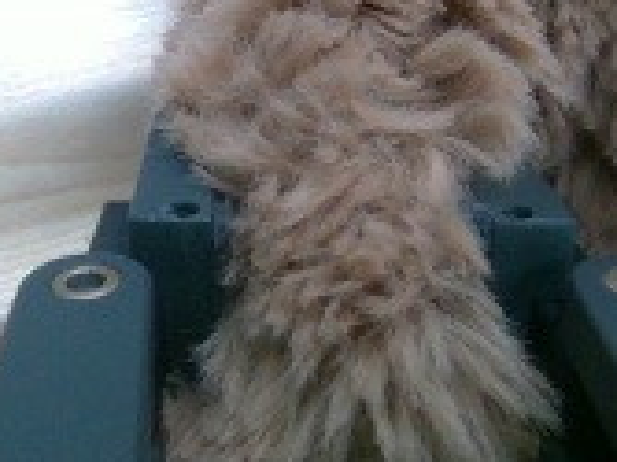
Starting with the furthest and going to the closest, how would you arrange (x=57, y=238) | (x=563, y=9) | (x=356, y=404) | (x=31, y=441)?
(x=57, y=238) → (x=563, y=9) → (x=356, y=404) → (x=31, y=441)

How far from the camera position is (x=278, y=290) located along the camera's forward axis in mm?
81

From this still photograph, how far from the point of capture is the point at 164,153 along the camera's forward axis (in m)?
0.095

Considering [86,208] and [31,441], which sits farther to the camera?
[86,208]

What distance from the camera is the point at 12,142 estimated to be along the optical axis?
0.719ft

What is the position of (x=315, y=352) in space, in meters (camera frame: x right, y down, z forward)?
(0.001, 0.012, 0.078)

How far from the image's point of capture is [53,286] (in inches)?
2.96

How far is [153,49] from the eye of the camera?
0.248 metres

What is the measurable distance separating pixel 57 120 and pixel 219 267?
0.159 meters

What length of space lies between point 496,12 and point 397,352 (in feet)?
0.144

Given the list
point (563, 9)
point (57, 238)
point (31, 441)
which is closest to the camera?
point (31, 441)

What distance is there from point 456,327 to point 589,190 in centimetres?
4.2

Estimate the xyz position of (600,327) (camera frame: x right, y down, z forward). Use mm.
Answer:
(25, 8, 71)

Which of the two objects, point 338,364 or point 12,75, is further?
point 12,75

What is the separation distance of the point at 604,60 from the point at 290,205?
1.91 inches

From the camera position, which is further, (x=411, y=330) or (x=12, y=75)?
(x=12, y=75)

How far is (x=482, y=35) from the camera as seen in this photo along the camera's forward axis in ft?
0.311

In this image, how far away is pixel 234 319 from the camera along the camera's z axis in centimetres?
8.5

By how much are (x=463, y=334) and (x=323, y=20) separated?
0.040 meters

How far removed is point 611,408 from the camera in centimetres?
6.8

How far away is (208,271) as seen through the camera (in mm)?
84

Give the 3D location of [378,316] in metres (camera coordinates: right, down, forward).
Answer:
(0.007, 0.008, 0.077)

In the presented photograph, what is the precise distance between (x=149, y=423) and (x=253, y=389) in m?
0.022
